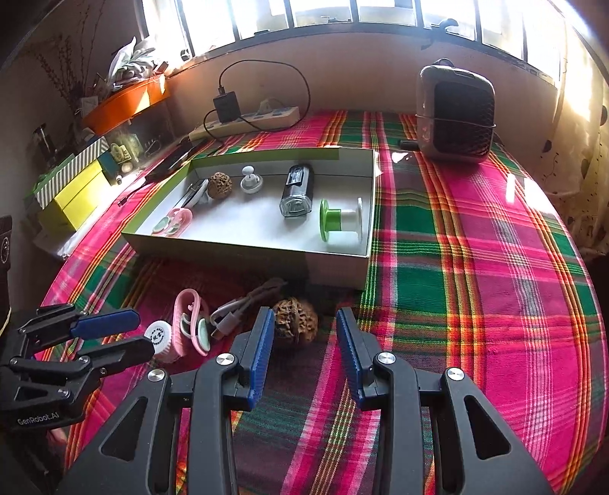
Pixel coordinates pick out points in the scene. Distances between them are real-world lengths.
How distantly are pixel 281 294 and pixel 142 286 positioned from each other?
143 mm

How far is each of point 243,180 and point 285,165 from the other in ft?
0.166

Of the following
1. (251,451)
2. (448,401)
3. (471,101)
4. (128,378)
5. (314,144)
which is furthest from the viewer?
(314,144)

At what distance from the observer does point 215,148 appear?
1.309 feet

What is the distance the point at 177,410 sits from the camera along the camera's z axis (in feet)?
0.202

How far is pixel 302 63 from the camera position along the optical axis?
0.387m

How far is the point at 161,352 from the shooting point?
0.124 m

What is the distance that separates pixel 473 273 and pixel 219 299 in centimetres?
19.6

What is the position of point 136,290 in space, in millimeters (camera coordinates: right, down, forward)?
(-163, 34, 185)

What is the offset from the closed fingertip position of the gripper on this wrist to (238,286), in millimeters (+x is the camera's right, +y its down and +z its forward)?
(-50, -13, 42)

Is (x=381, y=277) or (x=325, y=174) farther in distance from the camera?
(x=325, y=174)

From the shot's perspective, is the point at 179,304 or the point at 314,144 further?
the point at 314,144

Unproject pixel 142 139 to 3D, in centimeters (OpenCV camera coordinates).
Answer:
(-41.9, -30.4, 45.0)

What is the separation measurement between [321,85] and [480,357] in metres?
0.549

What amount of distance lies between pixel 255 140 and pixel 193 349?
35.5cm

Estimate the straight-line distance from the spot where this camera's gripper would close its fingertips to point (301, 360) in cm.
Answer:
2.6

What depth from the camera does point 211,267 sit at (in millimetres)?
184

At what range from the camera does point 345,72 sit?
385mm

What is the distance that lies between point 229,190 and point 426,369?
0.254m

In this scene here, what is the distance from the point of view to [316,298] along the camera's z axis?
155 millimetres

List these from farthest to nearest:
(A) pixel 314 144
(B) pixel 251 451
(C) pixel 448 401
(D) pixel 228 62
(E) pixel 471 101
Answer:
(D) pixel 228 62, (A) pixel 314 144, (E) pixel 471 101, (B) pixel 251 451, (C) pixel 448 401

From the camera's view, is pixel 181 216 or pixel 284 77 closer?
pixel 181 216

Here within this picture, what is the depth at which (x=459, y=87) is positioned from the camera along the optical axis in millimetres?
175

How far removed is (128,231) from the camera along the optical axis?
0.200 meters

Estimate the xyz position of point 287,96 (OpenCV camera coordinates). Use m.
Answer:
(-0.037, -0.374, 0.457)

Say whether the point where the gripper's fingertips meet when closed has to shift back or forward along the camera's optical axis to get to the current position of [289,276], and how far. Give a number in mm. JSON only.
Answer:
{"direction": "forward", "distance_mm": 32}

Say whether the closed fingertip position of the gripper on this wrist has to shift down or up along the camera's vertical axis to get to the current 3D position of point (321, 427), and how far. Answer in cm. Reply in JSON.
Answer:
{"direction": "down", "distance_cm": 5.6}
